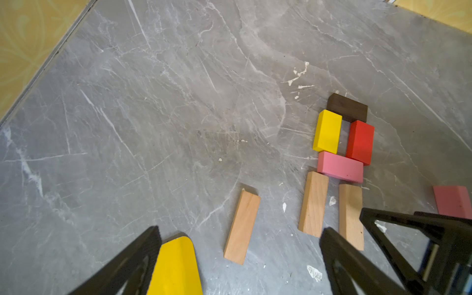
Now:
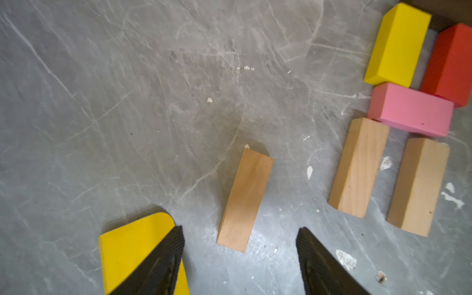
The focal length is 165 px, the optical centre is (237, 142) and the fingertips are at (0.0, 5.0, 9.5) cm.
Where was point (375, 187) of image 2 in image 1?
[326, 216]
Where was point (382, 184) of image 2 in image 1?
[332, 215]
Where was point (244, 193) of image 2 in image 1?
[242, 220]
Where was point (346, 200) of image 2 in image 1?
[307, 225]
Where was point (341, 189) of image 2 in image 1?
[304, 218]
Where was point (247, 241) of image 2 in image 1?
[244, 256]
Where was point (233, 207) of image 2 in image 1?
[235, 230]
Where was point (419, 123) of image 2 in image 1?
[345, 175]
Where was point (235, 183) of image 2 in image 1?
[236, 213]
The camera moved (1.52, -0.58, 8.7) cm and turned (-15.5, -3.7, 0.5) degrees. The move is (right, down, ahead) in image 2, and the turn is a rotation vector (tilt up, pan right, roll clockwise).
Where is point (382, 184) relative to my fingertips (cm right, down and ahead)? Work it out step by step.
In image 1: (332, 215)
Lens distortion: small
With the camera's turn undone = (332, 215) rotated by (15.5, 3.7, -0.5) degrees = (339, 167)
Shift in x = 339 - 382 = -43 px
Pixels from centre = 339 - 237 = 102 px
Depth = (focal length · move right - pixels from centre · move ahead) / shift = (165 · 1.52 - 102 · 8.7) / (-43) = (250.8 - 887.4) / (-43) = -636.6 / (-43) = 14.8 cm
Right of the camera ≈ 13.1 cm
Down from the camera ≈ 3.5 cm
From the fingertips = (right, down, depth) - fingertips = (13.1, 3.5, 14.8) - (0.0, 5.0, 9.5) = (13.1, -1.5, 5.3) cm
Between the fingers? no
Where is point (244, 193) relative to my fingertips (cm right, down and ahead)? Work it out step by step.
In image 1: (242, 220)
Lens distortion: small, but non-square pixels can throw off triangulation
Depth by eye ≈ 13.1 cm
Right of the camera ≈ 0.6 cm
Down from the camera ≈ 3.8 cm
From the fingertips = (right, down, depth) - fingertips = (0.6, 3.8, 13.1) - (0.0, 5.0, 9.5) = (0.6, -1.2, 3.6) cm
Between the fingers? no
